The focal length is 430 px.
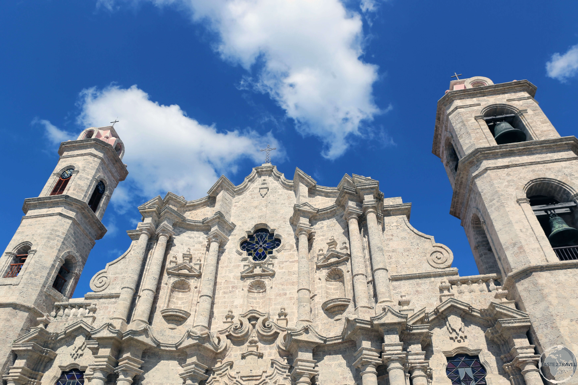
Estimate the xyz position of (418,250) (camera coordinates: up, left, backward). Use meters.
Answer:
(-2.12, -4.74, -15.70)

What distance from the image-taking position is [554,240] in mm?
14203

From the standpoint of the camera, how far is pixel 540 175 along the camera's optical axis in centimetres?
1523

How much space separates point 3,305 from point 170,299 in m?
5.60

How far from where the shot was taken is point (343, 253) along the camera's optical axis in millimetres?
16047

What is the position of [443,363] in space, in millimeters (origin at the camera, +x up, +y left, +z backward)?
(-4939, -4461, -12461)

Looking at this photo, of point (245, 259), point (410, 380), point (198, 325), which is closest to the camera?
point (410, 380)

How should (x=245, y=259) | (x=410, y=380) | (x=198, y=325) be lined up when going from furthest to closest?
(x=245, y=259)
(x=198, y=325)
(x=410, y=380)

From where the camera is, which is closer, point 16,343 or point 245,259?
point 16,343

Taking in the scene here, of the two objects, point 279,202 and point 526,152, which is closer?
point 526,152

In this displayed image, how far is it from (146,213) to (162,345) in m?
5.89

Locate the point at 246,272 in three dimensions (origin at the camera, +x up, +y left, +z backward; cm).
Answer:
(-312, 164, -1673)

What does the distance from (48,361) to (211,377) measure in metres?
5.76

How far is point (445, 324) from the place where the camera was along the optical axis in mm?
13164

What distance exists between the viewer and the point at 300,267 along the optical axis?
15.9 metres

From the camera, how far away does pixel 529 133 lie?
17.1 m

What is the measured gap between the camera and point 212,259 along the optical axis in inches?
667

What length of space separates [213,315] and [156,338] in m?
2.18

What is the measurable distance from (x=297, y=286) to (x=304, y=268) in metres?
0.70

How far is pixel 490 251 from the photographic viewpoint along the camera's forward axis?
55.8 feet

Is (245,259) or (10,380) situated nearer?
(10,380)

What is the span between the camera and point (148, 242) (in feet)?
58.1

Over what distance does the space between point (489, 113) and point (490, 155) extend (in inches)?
142
